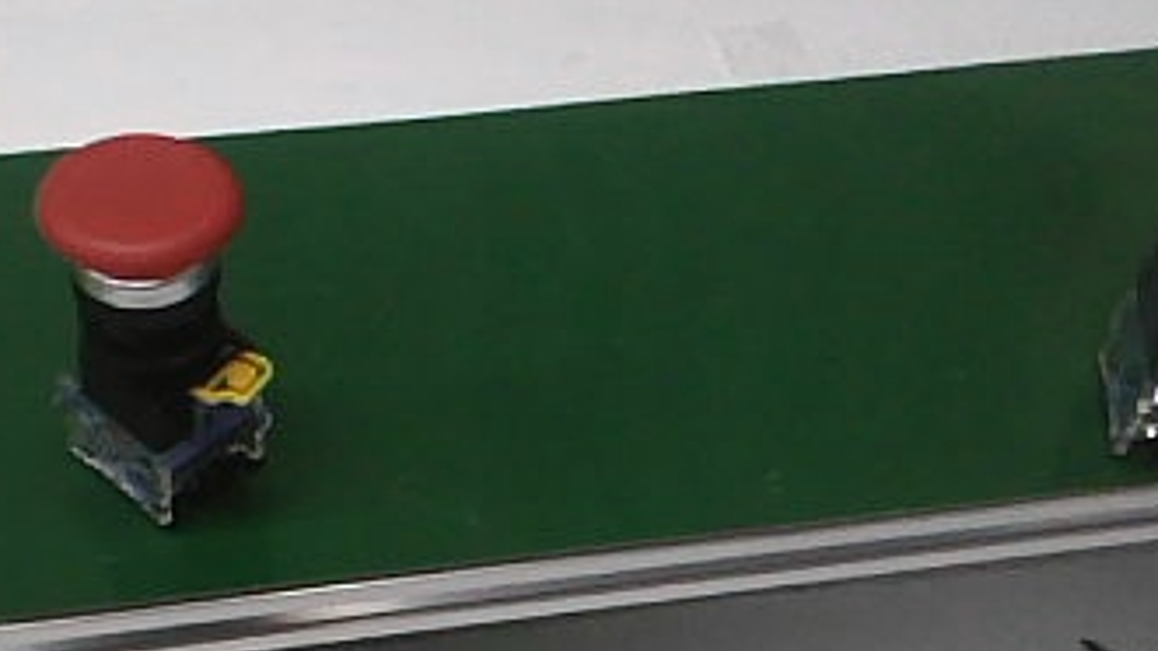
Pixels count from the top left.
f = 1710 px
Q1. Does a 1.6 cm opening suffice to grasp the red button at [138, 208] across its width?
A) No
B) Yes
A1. A

